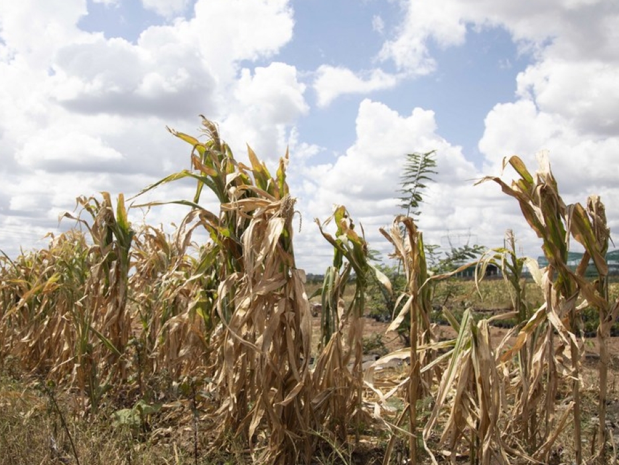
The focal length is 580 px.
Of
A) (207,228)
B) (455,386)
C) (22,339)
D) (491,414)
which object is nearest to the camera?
(491,414)

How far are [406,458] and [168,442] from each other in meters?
1.45

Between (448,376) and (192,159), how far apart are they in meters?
1.79

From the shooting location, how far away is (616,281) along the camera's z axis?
58.6ft

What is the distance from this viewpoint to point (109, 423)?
3638mm

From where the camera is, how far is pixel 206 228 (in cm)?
317

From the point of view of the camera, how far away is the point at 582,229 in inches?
93.1

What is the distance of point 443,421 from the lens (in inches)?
136

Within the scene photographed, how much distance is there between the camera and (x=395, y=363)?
5.96m

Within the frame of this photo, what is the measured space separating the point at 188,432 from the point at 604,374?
7.70 ft

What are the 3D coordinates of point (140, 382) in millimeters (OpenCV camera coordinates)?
(-1084, 962, 3707)

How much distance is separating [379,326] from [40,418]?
7929 millimetres

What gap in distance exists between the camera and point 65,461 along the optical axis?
9.87ft

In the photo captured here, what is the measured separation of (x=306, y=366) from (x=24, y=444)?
1721mm

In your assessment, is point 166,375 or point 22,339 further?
point 22,339

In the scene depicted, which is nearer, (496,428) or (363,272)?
(496,428)

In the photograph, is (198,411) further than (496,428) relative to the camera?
Yes

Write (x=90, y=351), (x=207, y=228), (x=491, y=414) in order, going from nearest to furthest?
(x=491, y=414)
(x=207, y=228)
(x=90, y=351)

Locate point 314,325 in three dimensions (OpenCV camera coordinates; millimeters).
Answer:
(83, 1732, 10910)

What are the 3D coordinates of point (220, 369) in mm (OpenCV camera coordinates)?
(-508, 781, 3305)

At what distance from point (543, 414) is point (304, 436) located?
3.75 feet

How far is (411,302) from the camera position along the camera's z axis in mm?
2408

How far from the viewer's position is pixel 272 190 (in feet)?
10.1
